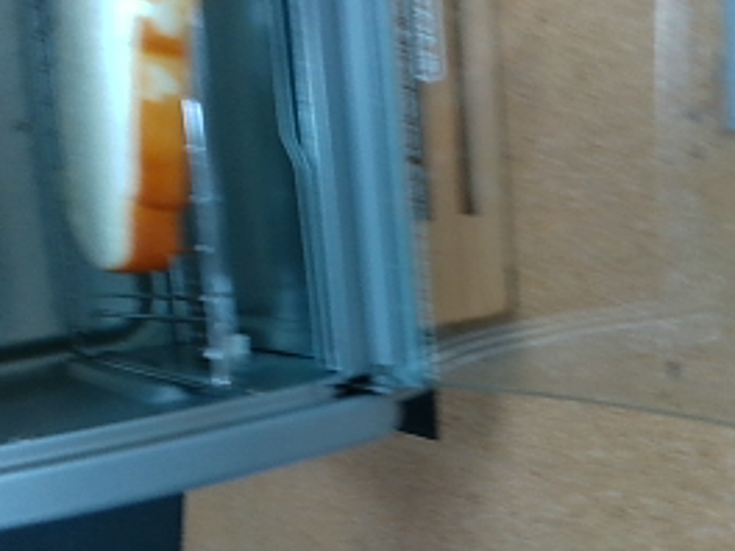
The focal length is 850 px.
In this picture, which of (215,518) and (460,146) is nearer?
(460,146)

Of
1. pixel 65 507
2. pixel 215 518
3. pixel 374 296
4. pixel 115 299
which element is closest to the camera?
pixel 65 507

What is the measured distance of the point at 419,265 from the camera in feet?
1.031

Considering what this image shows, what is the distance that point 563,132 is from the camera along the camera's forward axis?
333 millimetres

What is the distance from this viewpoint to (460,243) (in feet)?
1.154

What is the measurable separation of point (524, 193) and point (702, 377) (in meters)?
0.106

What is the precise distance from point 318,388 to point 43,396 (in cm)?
13.3

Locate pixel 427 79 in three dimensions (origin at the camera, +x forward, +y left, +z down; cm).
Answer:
(30.2, -2.1, -7.0)

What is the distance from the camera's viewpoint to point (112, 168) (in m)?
0.312

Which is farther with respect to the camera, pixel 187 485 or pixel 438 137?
pixel 438 137

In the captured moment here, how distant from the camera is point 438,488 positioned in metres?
0.435

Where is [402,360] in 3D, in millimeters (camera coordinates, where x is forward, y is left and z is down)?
(323, -13, 32)

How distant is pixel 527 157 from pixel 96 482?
206 millimetres

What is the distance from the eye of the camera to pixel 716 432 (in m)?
0.289

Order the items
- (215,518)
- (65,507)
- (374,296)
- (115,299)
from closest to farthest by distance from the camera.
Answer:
(65,507) → (374,296) → (115,299) → (215,518)

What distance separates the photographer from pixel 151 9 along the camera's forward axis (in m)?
0.280

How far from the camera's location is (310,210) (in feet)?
1.088

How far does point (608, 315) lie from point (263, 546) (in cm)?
40.6

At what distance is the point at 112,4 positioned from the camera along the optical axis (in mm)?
295

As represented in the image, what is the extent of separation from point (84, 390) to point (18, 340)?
0.426ft

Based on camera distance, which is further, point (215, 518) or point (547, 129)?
point (215, 518)

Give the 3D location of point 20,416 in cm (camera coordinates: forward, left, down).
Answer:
(33.5, 13.4, 5.4)

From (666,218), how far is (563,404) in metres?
0.094
